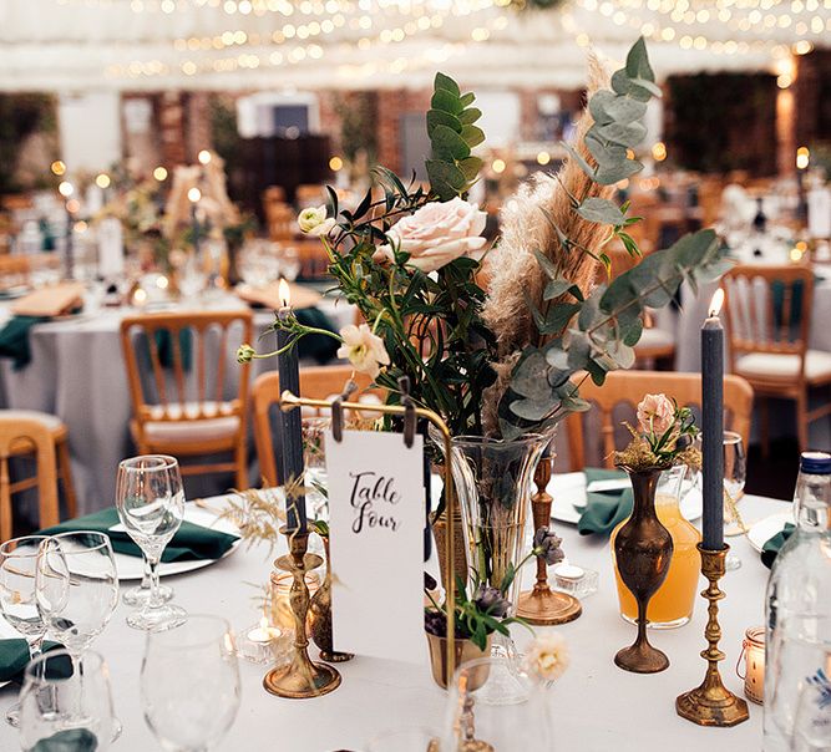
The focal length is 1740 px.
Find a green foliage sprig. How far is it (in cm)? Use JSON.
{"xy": [618, 300], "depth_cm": 153.8}
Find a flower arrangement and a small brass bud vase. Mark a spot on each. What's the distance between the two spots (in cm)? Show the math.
Flower arrangement: at (527, 268), depth ~ 162.2 cm
Small brass bud vase: at (642, 567), depth ~ 174.8 cm
Gap in the image plane ~ 31.8 cm
Depth gap = 174.8 - 162.2 = 12.6 cm
Distance = sqrt(gap in the image plane**2 + depth gap**2) = sqrt(31.8**2 + 12.6**2) = 34.2 cm
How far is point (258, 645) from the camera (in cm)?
182.8
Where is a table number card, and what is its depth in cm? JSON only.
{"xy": [378, 543], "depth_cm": 159.3}
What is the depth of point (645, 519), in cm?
175.6
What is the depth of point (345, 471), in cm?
159.2
